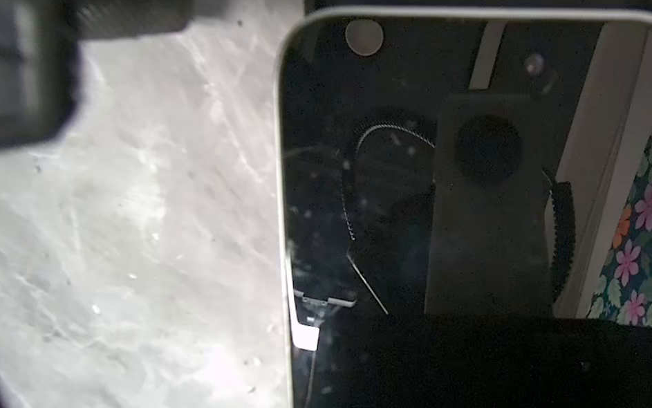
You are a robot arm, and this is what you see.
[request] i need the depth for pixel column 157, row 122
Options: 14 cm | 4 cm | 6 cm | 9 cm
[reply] 14 cm
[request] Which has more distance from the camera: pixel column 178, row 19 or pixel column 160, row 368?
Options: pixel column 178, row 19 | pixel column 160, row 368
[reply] pixel column 160, row 368
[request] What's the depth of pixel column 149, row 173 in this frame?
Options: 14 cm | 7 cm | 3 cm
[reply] 14 cm
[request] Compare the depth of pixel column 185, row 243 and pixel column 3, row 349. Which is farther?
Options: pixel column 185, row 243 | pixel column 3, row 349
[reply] pixel column 3, row 349
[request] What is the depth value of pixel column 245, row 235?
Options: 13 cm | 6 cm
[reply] 13 cm
